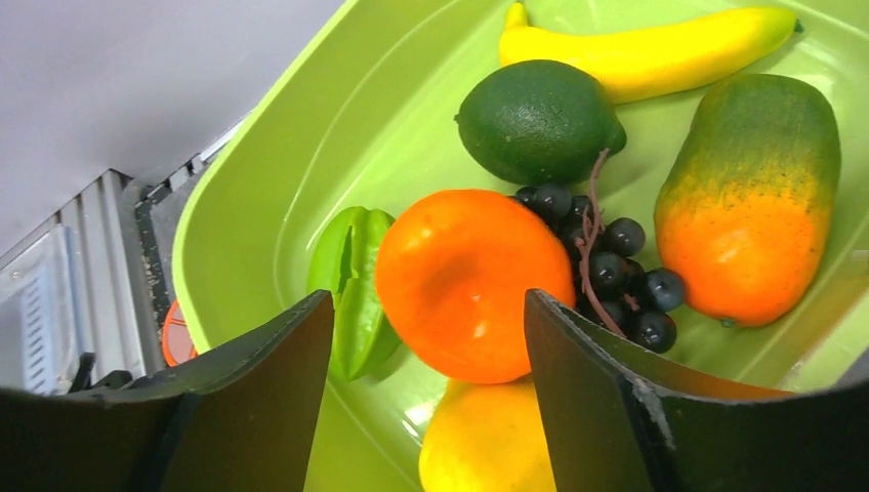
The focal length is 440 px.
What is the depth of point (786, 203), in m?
0.162
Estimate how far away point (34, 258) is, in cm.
44.2
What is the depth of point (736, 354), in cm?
18.1
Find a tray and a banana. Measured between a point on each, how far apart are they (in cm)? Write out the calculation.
Tray: at (308, 134), depth ~ 28.5 cm
Banana: at (656, 46), depth ~ 22.6 cm
Offset in the image plane ~ 19.7 cm
Depth offset = 28.5 - 22.6 = 5.9 cm
Distance = sqrt(offset in the image plane**2 + depth offset**2) = sqrt(19.7**2 + 5.9**2) = 20.6 cm
